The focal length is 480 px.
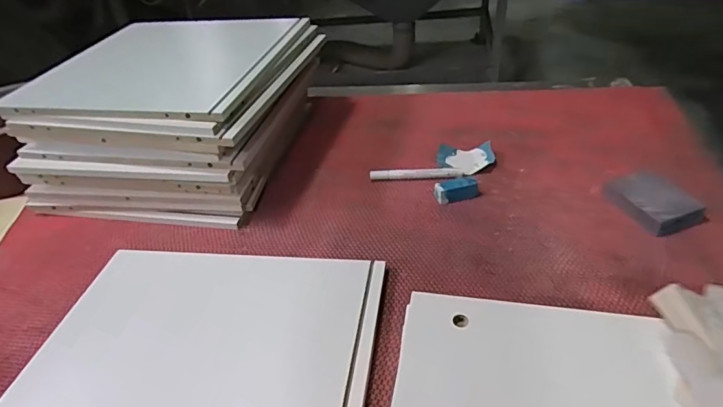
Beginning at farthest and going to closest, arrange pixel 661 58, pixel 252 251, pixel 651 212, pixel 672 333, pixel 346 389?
1. pixel 661 58
2. pixel 252 251
3. pixel 651 212
4. pixel 346 389
5. pixel 672 333

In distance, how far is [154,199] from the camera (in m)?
0.732

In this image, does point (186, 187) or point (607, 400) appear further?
point (186, 187)

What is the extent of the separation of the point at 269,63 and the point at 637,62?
2.296 m

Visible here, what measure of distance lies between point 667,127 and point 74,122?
0.897 m

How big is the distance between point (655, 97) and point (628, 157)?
18.4 cm

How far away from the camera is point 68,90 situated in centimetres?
90.3

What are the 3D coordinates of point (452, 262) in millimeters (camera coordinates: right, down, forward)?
(117, 76, 618)

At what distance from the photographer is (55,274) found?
2.339 ft

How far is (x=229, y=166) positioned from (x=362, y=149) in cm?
25.9

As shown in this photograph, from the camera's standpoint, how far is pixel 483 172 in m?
0.760

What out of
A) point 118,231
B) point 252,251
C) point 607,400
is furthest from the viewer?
point 118,231

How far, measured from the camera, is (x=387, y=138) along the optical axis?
2.858 ft

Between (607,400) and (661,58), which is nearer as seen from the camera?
(607,400)

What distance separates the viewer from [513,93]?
0.954 meters

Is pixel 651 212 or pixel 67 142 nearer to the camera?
pixel 651 212

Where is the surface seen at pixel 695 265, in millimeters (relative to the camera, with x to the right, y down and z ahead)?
(392, 73, 569)

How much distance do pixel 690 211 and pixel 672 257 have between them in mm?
65

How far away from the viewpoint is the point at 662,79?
2.332 metres

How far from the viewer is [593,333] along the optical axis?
43.1cm

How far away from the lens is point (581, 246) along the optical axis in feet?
2.006

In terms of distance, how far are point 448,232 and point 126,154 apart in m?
0.492

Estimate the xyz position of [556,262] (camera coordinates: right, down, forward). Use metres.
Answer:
(0.240, 0.073, 0.595)
